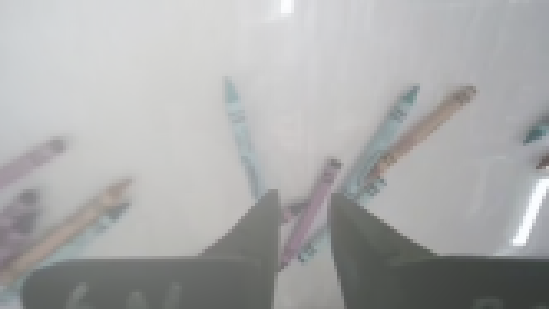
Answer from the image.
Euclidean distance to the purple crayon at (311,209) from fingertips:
8.3 centimetres
